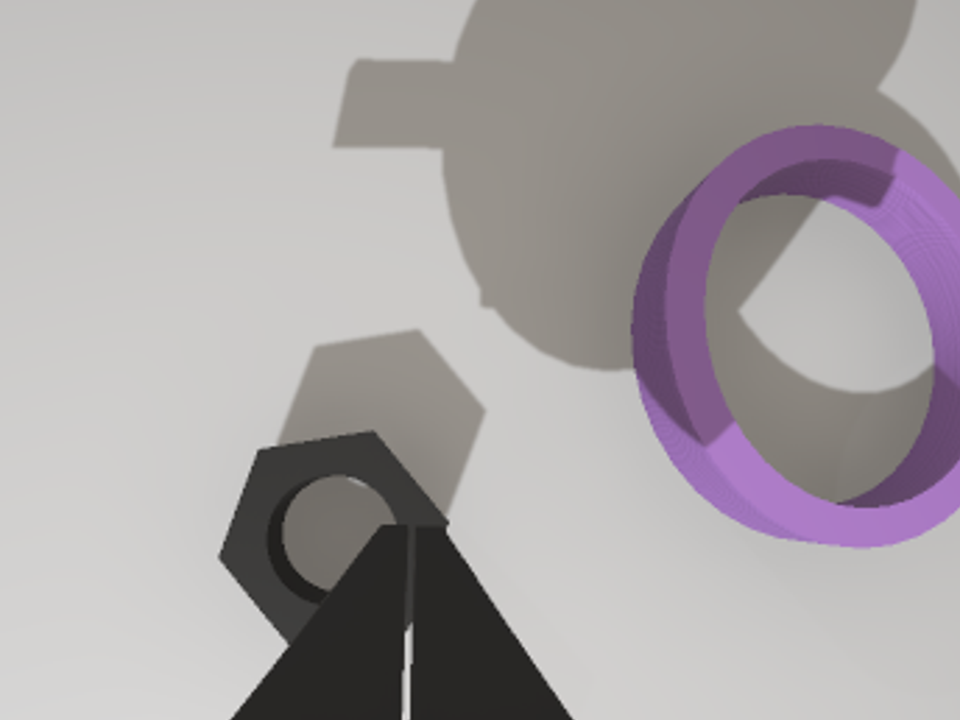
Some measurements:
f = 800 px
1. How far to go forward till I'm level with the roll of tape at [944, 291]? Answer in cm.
Around 6.1 cm forward.
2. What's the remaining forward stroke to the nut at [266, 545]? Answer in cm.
The nut at [266, 545] is 2.0 cm ahead.
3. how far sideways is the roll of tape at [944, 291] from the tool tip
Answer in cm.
13.0 cm to the right.
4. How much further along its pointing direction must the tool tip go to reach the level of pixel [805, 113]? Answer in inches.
Pixel [805, 113]: 3.7 in.
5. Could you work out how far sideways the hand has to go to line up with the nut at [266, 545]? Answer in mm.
28 mm to the left.
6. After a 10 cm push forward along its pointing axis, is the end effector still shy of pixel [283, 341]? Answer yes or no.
no
